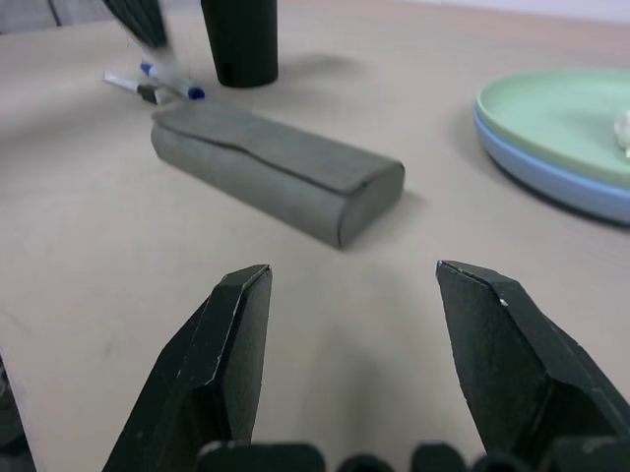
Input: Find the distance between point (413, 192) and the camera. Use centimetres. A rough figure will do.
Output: The camera is 21 centimetres from point (413, 192).
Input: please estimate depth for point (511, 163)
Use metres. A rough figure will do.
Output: Its depth is about 0.20 metres.
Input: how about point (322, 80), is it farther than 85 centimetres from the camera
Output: no
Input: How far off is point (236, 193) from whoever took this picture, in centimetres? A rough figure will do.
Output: Maybe 21 centimetres.
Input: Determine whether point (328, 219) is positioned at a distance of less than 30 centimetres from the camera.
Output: yes
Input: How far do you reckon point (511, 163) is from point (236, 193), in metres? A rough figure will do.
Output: 0.15 metres or so.
